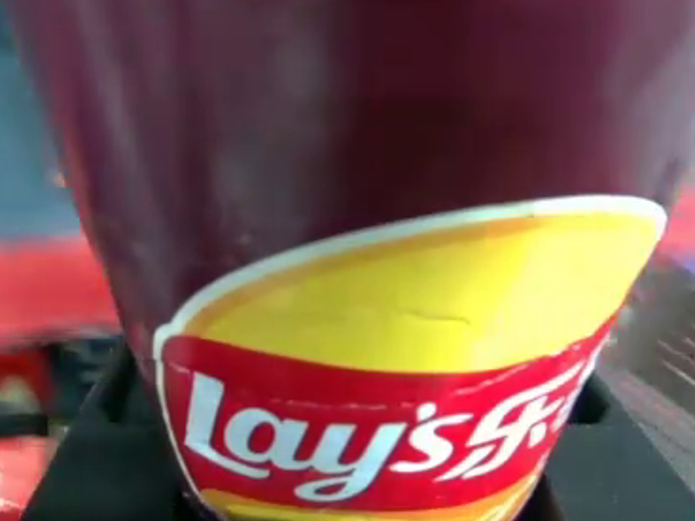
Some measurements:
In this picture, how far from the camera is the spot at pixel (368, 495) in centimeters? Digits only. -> 6.4
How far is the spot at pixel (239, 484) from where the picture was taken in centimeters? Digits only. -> 6.5
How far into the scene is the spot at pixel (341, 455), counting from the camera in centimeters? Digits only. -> 6.1
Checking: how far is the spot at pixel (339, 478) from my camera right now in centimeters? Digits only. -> 6.3
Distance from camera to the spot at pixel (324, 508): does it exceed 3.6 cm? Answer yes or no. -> yes
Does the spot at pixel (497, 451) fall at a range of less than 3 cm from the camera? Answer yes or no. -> no
